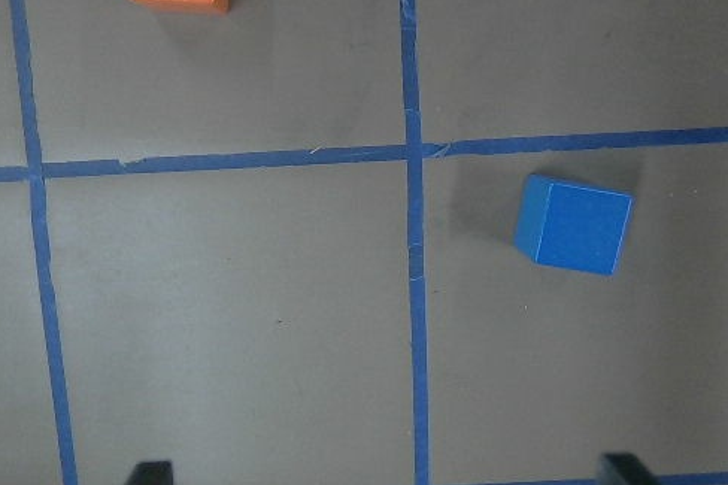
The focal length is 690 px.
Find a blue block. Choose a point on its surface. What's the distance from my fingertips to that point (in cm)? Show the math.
Where the fingertips would meet: pixel (380, 472), depth: about 16.0 cm
Blue block: pixel (573, 223), depth: about 39.8 cm
Ahead = object depth - fingertip depth = 39.8 - 16.0 = 23.8 cm
Right of the fingertips: about 12.8 cm
Down from the fingertips: about -5.7 cm
Total distance = sqrt(ahead^2 + right^2 + down^2) = sqrt(23.8^2 + 12.8^2 + (-5.7)^2) = 27.6 cm
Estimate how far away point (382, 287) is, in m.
0.46
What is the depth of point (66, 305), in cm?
46.0
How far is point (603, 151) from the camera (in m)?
0.44
